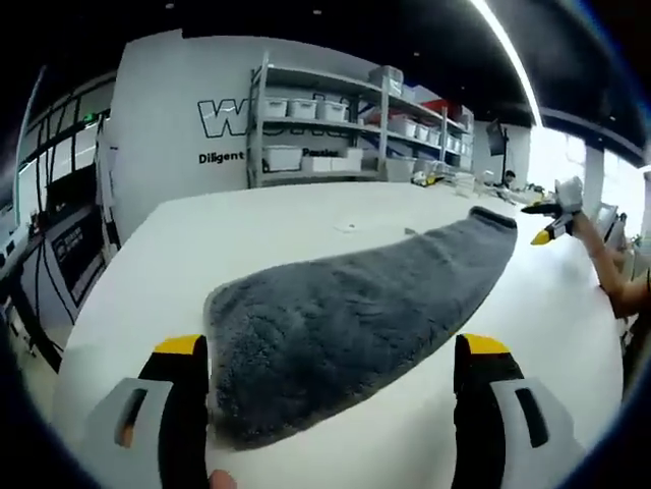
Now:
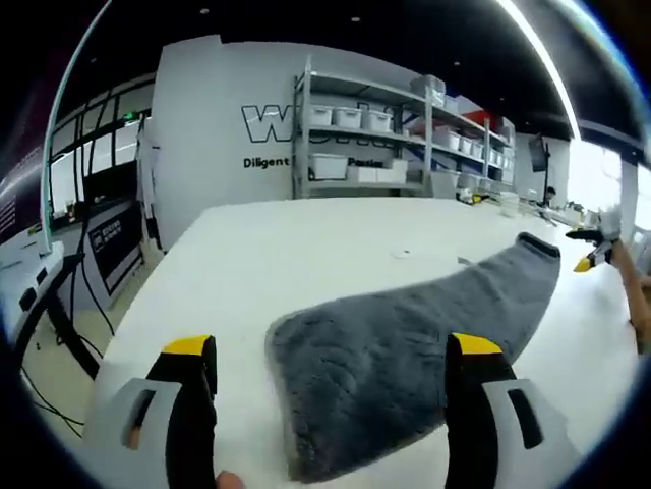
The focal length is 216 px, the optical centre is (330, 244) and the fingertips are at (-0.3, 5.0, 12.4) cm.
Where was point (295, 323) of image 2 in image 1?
[232, 290]
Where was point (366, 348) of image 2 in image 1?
[299, 308]
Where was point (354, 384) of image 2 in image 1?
[282, 340]
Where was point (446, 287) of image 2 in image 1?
[389, 254]
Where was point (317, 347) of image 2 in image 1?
[247, 307]
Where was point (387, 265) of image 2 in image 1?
[329, 237]
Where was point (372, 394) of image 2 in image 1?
[303, 350]
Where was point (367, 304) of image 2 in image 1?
[304, 269]
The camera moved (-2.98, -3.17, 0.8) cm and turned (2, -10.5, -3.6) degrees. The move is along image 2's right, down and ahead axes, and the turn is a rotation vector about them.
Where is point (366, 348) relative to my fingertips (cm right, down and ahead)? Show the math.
Same point in image 1: (299, 308)
Lens distortion: too large to triangulate
Estimated depth ≈ 17.8 cm
Right of the camera ≈ 3.3 cm
Down from the camera ≈ 9.5 cm
From the fingertips = (right, down, depth) - fingertips = (3.3, 9.5, 17.8) - (-0.3, 5.0, 12.4) = (3.6, 4.5, 5.4) cm
Between the fingers? no
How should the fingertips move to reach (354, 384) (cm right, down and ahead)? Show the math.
Same point in image 1: (282, 340)
Lens distortion: too large to triangulate
Estimated depth ≈ 13.9 cm
Right of the camera ≈ 1.9 cm
Down from the camera ≈ 10.7 cm
From the fingertips = (right, down, depth) - fingertips = (1.9, 10.7, 13.9) - (-0.3, 5.0, 12.4) = (2.2, 5.7, 1.5) cm
Between the fingers? no
